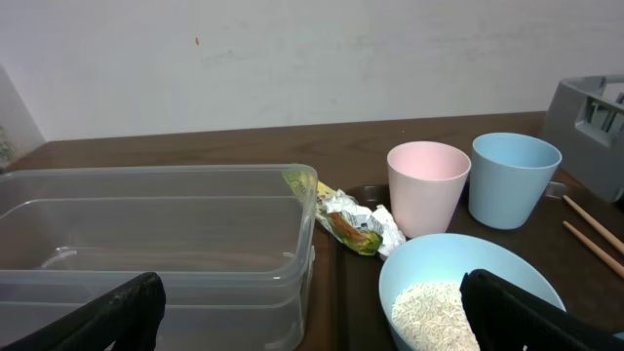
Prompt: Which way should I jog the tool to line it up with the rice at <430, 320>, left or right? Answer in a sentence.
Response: With the gripper as reference, the rice at <430, 320> sits to the right.

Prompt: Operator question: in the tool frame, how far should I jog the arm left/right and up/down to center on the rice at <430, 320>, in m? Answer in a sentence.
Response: The alignment correction needed for the rice at <430, 320> in the gripper's own frame is 0.089 m right and 0.130 m down.

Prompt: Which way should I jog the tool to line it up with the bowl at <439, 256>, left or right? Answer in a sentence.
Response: With the gripper as reference, the bowl at <439, 256> sits to the right.

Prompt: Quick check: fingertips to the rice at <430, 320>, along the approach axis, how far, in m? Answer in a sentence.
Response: The axial distance from the jaws to the rice at <430, 320> is 0.095 m.

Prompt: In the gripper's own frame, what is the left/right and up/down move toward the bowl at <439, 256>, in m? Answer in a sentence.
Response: To center the bowl at <439, 256> on the tool axis, the gripper moves 0.106 m right and 0.105 m down.

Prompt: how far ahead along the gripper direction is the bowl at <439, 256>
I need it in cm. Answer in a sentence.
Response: In the pointing direction, the distance still to close between the jaws and the bowl at <439, 256> is 13.8 cm.

